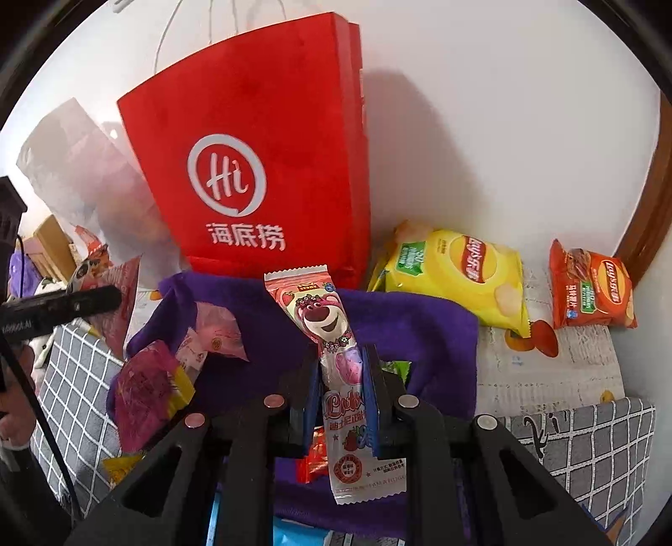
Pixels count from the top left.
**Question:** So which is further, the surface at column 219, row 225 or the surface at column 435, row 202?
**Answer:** The surface at column 435, row 202

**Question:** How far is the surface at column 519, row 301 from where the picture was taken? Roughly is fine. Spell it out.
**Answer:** Two hundred thirty-six millimetres

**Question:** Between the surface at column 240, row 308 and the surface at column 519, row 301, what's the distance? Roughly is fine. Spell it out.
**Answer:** Three hundred eleven millimetres

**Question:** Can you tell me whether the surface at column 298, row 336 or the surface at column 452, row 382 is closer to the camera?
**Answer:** The surface at column 452, row 382

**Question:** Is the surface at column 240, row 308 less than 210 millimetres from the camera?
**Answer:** No

